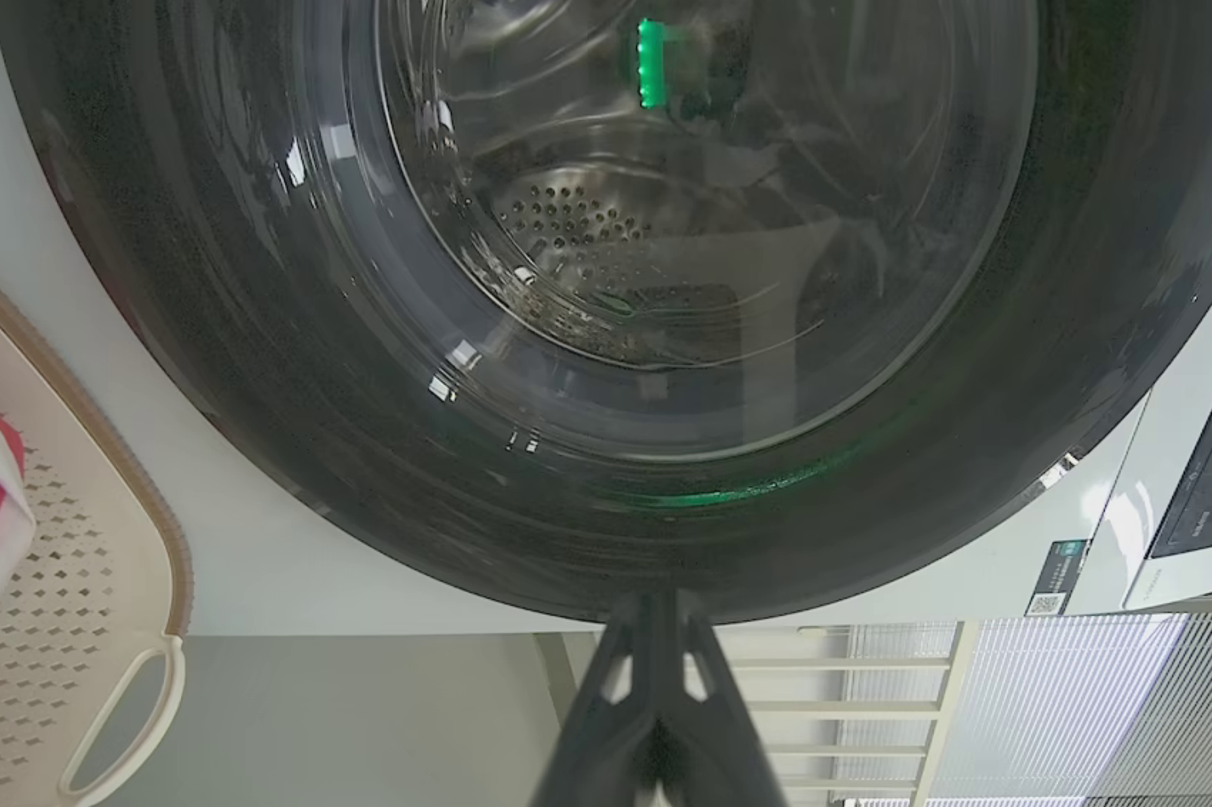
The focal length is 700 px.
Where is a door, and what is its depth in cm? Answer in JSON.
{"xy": [214, 284], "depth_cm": 30.4}
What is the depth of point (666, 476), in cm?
37.3
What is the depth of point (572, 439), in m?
0.376
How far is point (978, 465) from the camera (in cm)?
33.3
